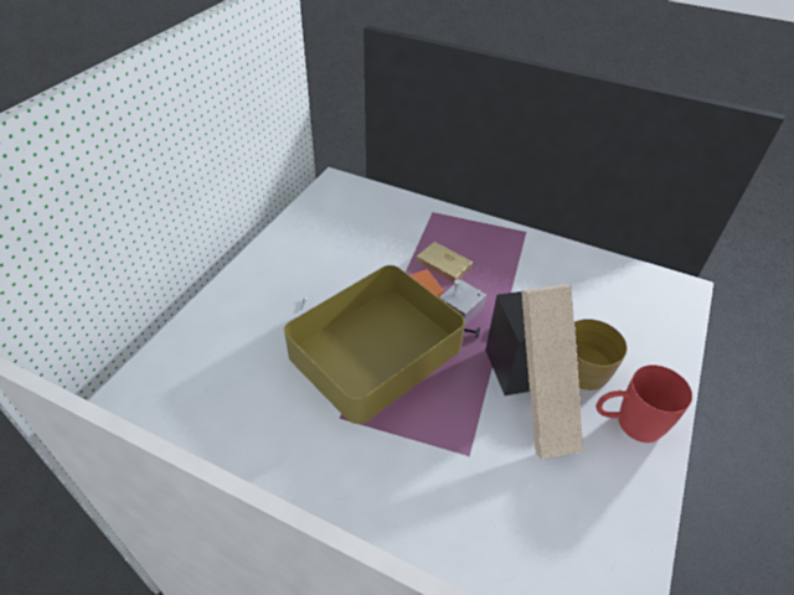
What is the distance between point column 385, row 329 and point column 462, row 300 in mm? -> 148
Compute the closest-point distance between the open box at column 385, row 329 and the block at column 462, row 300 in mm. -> 24
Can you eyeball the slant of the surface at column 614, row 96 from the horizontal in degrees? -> 90
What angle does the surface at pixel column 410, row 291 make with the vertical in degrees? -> 0
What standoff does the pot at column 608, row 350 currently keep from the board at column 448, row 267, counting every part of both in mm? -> 244
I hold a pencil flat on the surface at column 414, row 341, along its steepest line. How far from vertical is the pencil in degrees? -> 90
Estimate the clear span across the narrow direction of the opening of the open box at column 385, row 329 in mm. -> 194
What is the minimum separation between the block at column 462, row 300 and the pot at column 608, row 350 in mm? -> 161
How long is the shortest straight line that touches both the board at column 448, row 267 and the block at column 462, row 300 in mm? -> 28
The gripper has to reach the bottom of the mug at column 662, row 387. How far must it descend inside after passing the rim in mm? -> 94
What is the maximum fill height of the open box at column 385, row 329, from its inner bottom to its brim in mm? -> 66
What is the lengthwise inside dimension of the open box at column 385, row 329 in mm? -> 244
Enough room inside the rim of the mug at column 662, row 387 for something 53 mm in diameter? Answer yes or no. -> yes
